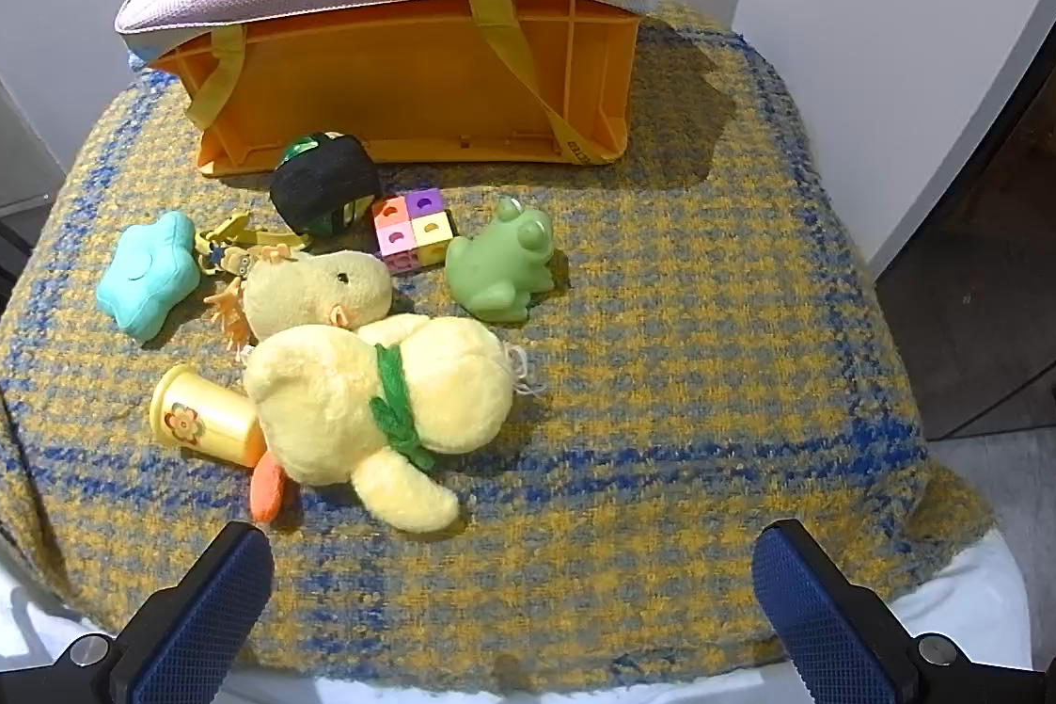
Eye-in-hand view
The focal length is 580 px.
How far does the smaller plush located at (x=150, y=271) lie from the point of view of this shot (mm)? 289 millimeters from the camera.
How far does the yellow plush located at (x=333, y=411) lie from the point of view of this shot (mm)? 220 millimeters from the camera.
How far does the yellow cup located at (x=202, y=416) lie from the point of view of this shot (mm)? 241 millimeters from the camera.
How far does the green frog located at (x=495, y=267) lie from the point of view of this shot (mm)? 285 millimeters from the camera.
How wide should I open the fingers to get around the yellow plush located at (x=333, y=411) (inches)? Looks like 3.9 inches.
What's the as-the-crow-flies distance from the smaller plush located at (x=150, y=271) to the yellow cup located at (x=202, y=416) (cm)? 11.3 centimeters
